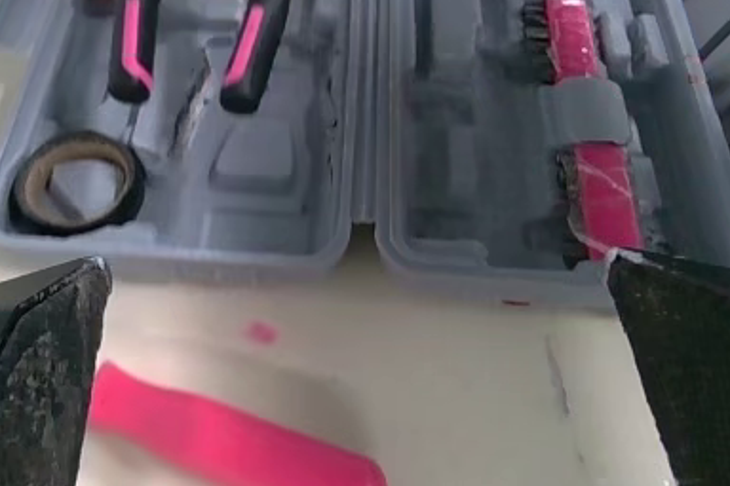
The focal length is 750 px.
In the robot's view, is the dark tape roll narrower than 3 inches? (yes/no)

Yes.

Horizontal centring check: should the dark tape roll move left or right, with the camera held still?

Right.

